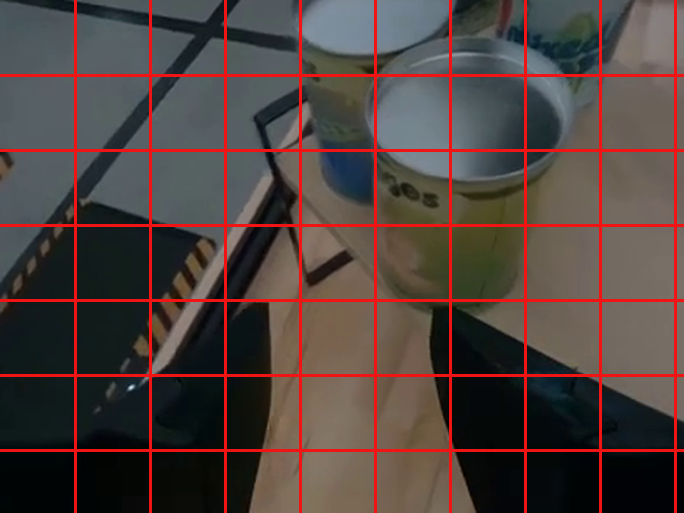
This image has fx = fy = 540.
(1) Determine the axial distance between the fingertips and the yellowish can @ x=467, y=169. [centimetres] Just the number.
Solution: 6.7
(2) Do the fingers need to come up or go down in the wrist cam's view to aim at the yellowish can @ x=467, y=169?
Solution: up
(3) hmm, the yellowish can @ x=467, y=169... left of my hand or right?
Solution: right
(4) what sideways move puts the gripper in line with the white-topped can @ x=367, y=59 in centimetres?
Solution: right 0.9
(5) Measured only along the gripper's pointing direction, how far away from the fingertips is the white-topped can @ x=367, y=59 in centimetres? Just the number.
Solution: 11.6
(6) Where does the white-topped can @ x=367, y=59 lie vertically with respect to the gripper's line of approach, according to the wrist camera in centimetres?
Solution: up 5.0
